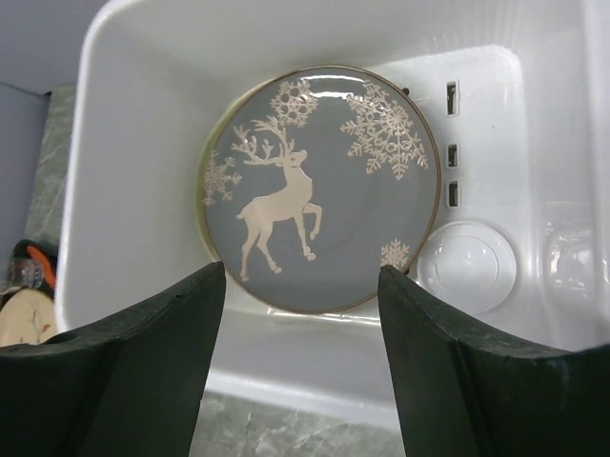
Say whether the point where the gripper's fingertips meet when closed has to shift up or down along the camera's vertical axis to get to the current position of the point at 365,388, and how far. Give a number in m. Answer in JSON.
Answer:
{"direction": "down", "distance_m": 0.060}

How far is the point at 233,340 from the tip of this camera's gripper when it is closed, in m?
0.147

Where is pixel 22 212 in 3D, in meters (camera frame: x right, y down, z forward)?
(-0.514, -0.025, 0.657)

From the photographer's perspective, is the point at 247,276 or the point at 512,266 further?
the point at 247,276

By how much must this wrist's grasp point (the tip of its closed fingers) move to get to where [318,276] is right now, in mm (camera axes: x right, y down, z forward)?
(11, 24, 168)

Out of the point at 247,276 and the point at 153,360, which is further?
the point at 247,276

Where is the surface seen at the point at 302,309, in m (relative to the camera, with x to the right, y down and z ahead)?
(-0.008, 0.069, 0.311)

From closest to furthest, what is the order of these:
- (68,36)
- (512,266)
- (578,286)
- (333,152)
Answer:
(578,286), (512,266), (333,152), (68,36)

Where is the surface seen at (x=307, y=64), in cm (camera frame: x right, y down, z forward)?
(-0.4, -15.2, 34.8)

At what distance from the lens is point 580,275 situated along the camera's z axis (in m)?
0.166

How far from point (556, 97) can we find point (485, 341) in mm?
185

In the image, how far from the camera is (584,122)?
155mm

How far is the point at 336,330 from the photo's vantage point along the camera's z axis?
31.1cm

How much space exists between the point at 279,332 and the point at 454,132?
215 millimetres

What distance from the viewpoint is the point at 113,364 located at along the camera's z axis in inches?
2.75

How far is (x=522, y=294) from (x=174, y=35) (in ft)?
1.143

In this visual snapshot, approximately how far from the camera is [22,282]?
1.896ft

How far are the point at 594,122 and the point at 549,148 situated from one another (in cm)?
8.7

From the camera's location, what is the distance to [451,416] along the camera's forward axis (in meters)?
0.071

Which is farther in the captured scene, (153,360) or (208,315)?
(208,315)

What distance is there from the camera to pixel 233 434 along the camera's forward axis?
15.51 inches

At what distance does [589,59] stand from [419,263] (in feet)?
0.606

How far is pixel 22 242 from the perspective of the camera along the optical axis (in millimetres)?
583

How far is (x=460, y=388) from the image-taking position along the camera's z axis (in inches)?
2.59

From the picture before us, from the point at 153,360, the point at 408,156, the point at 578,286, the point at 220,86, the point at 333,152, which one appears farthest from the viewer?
the point at 220,86

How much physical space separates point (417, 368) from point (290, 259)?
0.785 feet

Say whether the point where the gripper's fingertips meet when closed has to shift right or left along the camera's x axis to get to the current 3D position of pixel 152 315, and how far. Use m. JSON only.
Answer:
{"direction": "left", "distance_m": 0.034}
